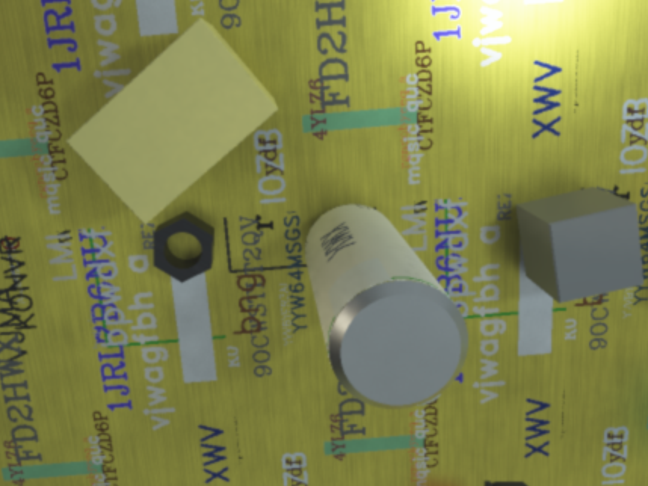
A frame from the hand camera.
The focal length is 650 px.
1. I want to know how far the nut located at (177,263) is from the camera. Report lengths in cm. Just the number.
35.6
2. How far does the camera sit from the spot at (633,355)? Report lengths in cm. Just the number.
41.0
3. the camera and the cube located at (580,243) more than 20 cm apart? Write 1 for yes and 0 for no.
1
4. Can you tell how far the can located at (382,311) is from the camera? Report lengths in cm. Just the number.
24.0
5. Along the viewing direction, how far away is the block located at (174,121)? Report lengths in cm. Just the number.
27.2
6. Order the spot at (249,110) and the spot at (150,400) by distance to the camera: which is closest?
spot at (249,110)
